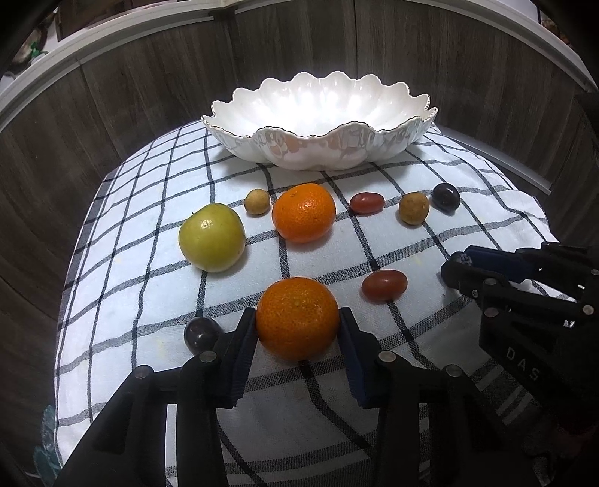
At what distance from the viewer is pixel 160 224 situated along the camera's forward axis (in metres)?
0.209

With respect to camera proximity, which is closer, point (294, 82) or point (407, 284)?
point (407, 284)

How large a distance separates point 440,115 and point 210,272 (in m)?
0.578

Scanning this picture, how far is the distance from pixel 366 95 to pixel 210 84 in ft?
1.549

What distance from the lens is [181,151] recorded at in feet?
1.021

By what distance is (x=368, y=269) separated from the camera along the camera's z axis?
154mm

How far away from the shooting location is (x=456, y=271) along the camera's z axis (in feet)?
0.397

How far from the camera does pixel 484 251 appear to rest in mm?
119

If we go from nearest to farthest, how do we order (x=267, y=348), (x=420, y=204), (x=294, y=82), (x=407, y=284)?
(x=267, y=348) < (x=407, y=284) < (x=420, y=204) < (x=294, y=82)

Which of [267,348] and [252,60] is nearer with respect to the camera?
[267,348]

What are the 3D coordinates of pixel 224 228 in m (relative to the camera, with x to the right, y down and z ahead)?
(-0.046, -0.017, 0.144)

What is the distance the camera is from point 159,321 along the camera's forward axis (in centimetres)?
14.3

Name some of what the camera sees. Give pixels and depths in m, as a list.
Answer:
- dark grape [202,333]: 0.116 m
- scalloped white bowl [318,150]: 0.173 m
- green apple [212,242]: 0.140 m
- checked cloth [142,270]: 0.174 m

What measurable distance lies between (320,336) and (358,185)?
161 mm

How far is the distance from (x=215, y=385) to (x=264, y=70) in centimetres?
73.2

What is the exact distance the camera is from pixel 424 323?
12.4 cm

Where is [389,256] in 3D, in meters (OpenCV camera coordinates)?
(0.068, 0.001, 0.158)

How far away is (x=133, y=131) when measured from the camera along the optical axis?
0.377 meters
